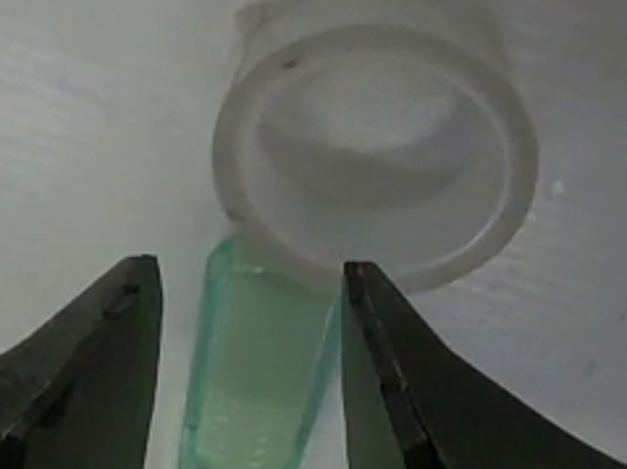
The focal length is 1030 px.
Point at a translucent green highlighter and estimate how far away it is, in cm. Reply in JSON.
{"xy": [266, 355], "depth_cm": 19.0}
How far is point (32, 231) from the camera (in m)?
0.189
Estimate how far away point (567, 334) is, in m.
0.201
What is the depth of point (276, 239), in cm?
18.4
